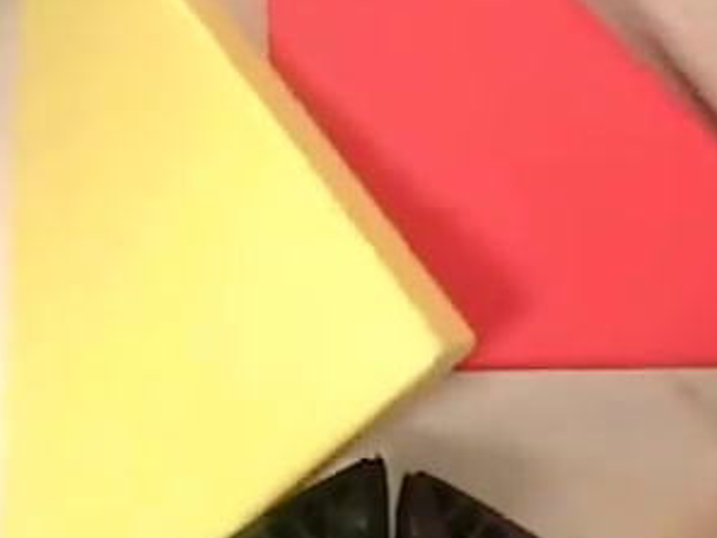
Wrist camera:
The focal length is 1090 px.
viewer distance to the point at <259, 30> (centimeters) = 12.5
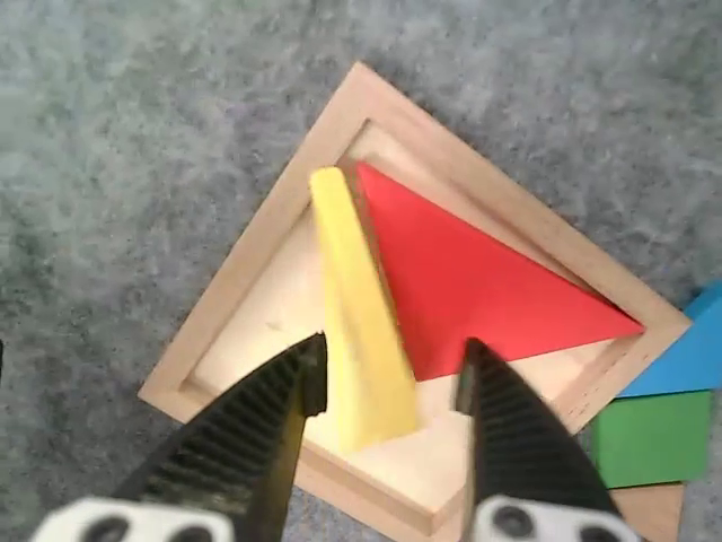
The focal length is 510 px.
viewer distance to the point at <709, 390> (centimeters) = 16.1
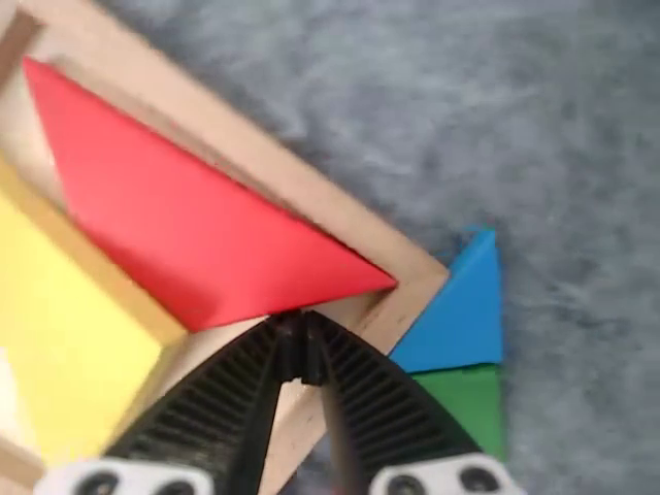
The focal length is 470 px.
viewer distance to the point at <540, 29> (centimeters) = 10.7
